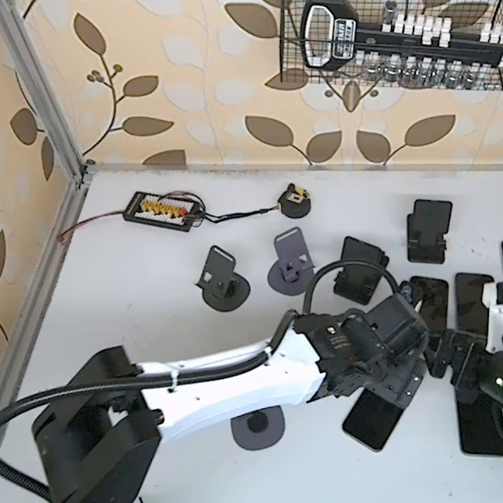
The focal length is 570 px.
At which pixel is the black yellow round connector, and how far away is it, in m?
(291, 195), 1.144 m
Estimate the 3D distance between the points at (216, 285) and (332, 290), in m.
0.206
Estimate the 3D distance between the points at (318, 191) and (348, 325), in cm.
59.1
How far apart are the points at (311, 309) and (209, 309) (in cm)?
37.0
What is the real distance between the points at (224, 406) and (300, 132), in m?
0.788
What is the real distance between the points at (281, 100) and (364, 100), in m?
0.165
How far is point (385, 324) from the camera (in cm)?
63.0
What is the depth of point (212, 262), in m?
0.977
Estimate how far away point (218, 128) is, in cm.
119.3
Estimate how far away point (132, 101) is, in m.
1.142
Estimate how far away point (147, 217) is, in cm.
112.9
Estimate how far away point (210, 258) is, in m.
0.982
